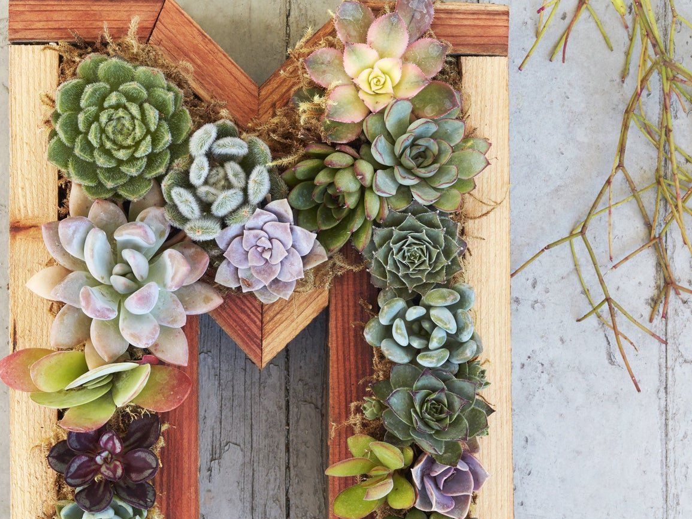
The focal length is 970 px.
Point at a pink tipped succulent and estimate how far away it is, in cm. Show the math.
Pixel: (375, 61)
Endpoints: (326, 120), (429, 0)
Span in the image = sqrt((429 - 326)**2 + (120 - 0)**2) = 158 px
Physical span ~ 7.2 cm
Depth = focal length * physical span / span in the image = 970 * 7.2 / 158 = 44.2 cm
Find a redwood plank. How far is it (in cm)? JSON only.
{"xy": [342, 395], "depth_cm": 47.8}
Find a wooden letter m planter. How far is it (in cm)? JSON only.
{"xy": [251, 332], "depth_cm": 47.5}
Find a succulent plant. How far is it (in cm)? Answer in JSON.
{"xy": [91, 385], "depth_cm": 42.8}
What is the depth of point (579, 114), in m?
0.53
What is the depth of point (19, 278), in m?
0.47
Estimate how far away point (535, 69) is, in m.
0.53
